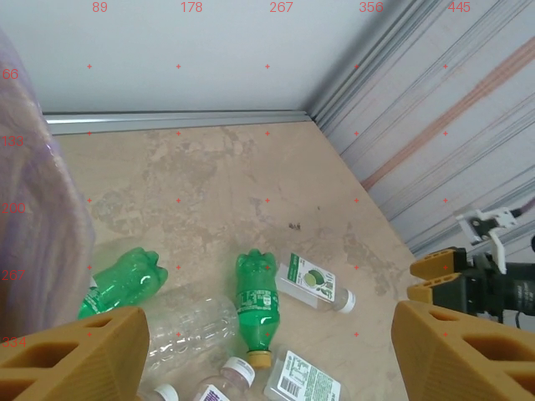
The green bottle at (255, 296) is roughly 6 centimeters across.
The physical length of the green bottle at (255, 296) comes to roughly 14 centimeters.
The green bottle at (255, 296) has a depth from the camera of 44 centimeters.
